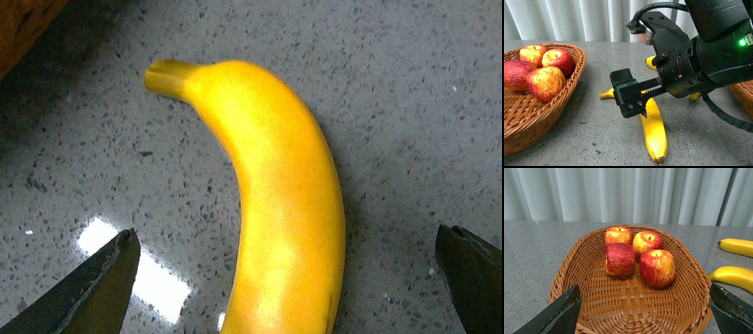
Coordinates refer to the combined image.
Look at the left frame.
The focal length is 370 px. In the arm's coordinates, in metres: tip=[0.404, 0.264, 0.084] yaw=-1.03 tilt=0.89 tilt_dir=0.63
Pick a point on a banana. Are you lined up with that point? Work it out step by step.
Banana: pixel (282, 234)
Spot straight below the gripper: (275, 243)
Error right in the image ≈ 0.003 m
Error up in the image ≈ 0.003 m
Image right, in the arm's axes = (cos(yaw), sin(yaw)) = (cos(-1.03), sin(-1.03)) = (0.515, -0.857)
Image up, in the arm's axes = (-sin(yaw), cos(yaw)) = (0.857, 0.515)
Move = error right × image right + error up × image up = 0.003 × (0.515, -0.857) + 0.003 × (0.857, 0.515) = (0.004, -0.001) m
Goal = tip + move = (0.404, 0.264) + (0.004, -0.001) = (0.408, 0.263) m
Length of the move = √(0.004² + (-0.001)²) = 0.004 m
Lined up (within 0.02 m)? 0.004 < 0.02, so yes
